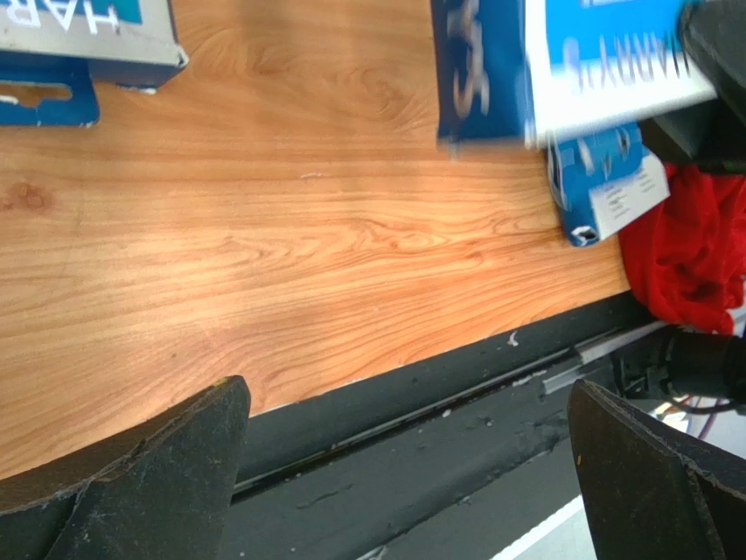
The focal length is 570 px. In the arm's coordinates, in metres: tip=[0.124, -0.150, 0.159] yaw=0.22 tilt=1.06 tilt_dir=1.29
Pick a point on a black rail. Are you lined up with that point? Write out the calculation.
Black rail: at (435, 433)
Where the gripper would land, going straight down: (196, 357)
Offset right in the picture ≈ 0.157 m
Offset up in the picture ≈ -0.056 m
Picture right, in the arm's axes = (cos(yaw), sin(yaw)) = (cos(0.22), sin(0.22)) = (0.976, 0.218)
Picture up, in the arm's axes = (-sin(yaw), cos(yaw)) = (-0.218, 0.976)
Move = offset right · picture right + offset up · picture up = 0.157 · (0.976, 0.218) + (-0.056) · (-0.218, 0.976) = (0.165, -0.020) m
New position = tip + move = (0.124, -0.150) + (0.165, -0.020) = (0.289, -0.170) m
Length of the move = √(0.165² + (-0.020)²) = 0.166 m
Lined up (within 0.02 m)? 0.166 ≥ 0.02, so no
